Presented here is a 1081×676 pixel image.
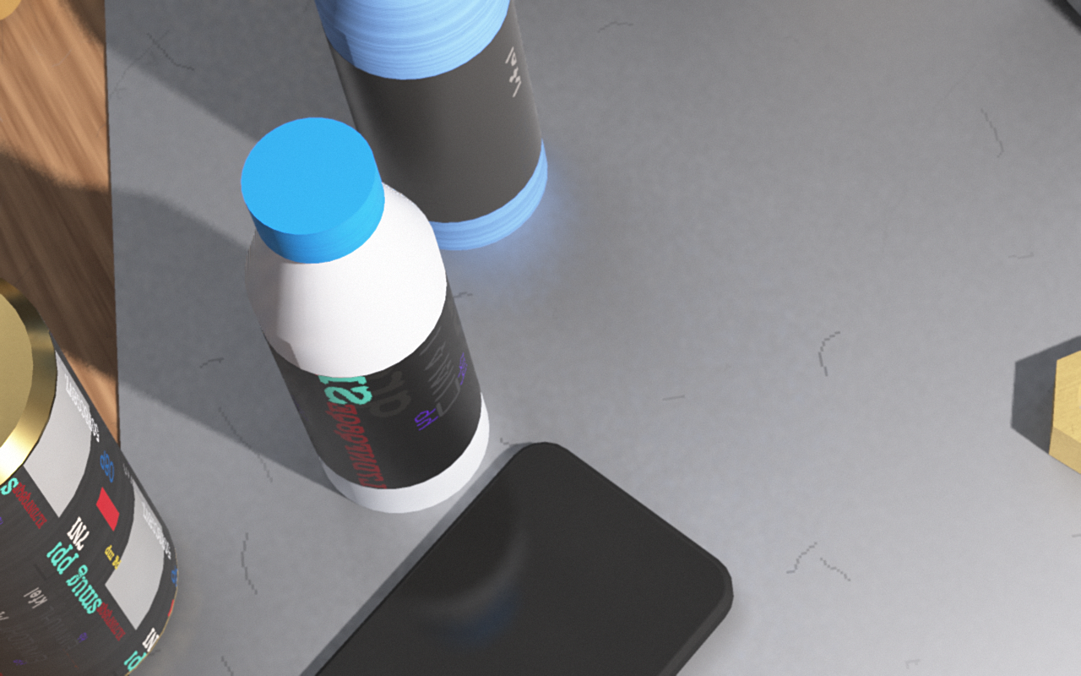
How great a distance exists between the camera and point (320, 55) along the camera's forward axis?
0.745 metres

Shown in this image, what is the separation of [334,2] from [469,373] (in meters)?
0.098

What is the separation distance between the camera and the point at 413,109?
2.122 ft

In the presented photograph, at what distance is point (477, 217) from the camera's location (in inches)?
27.39

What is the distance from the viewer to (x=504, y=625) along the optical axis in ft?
2.125

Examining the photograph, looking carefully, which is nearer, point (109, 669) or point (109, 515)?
point (109, 515)

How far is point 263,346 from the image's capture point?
70.2 cm

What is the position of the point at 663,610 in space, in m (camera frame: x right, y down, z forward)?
(0.031, 0.068, 0.645)

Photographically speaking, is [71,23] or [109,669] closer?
[109,669]

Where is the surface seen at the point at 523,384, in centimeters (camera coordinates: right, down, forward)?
(-0.5, 1.2, 68.8)

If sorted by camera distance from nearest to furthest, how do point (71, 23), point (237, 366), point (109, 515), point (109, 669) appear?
point (109, 515) → point (109, 669) → point (237, 366) → point (71, 23)

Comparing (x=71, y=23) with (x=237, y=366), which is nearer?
(x=237, y=366)

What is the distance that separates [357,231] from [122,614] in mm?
129

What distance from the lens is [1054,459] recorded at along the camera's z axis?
661 millimetres

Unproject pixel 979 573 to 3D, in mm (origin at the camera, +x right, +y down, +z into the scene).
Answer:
(110, 59, 649)

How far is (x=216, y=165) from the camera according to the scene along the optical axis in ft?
2.400

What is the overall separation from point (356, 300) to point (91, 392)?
145mm

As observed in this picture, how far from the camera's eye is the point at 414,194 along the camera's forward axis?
686 millimetres

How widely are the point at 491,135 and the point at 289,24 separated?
0.363 feet

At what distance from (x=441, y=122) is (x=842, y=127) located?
12.4 centimetres

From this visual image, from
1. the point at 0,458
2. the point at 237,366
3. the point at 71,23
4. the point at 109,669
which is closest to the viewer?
the point at 0,458

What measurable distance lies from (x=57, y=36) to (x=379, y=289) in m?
0.218

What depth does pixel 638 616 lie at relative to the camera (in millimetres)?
645
